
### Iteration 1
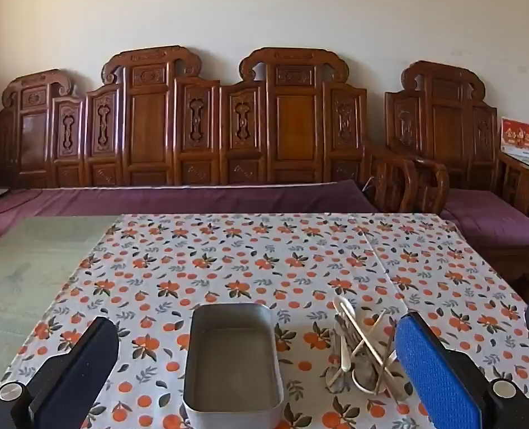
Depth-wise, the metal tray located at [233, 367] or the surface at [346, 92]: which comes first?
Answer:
the metal tray located at [233, 367]
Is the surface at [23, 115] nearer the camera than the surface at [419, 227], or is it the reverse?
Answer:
the surface at [419, 227]
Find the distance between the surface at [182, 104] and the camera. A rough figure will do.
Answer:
5 feet

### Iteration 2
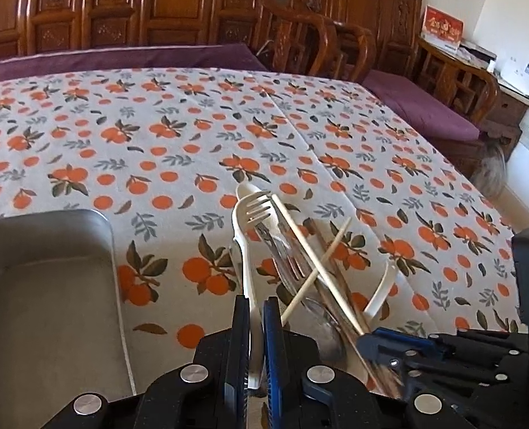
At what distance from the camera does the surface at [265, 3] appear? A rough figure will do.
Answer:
4 feet
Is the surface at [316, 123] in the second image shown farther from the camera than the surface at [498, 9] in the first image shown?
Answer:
no
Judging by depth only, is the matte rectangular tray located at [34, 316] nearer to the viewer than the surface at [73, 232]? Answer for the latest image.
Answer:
yes

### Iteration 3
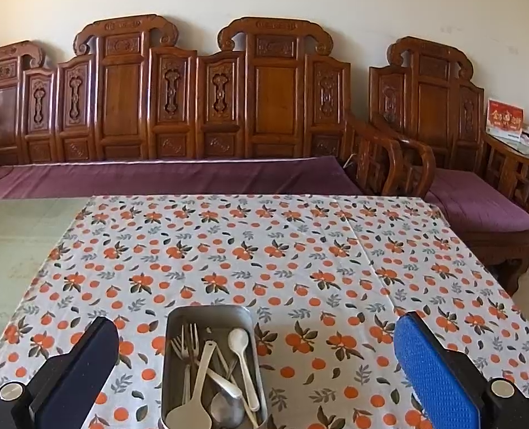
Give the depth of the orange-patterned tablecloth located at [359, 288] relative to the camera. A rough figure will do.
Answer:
2 feet
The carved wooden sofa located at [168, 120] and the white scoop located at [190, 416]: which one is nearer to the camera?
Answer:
the white scoop
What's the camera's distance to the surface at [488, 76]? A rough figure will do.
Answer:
5 feet
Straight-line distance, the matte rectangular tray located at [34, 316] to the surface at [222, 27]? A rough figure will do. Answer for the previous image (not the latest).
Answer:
4 feet
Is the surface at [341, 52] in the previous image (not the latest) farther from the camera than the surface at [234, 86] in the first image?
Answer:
no
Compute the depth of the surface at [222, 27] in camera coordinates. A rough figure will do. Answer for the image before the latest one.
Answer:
4 feet
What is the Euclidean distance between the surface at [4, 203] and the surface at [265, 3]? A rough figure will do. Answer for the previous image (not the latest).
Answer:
4 feet
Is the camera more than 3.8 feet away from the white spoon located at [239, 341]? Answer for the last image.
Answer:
no
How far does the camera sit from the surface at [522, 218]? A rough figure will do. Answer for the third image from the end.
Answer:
4 feet
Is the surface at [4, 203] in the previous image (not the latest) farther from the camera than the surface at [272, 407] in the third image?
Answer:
no
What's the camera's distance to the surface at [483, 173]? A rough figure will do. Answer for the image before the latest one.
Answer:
5 feet
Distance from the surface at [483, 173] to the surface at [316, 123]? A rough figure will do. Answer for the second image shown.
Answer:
5 feet
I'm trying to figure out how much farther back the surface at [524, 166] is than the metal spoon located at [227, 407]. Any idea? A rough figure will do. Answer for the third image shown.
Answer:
3 feet
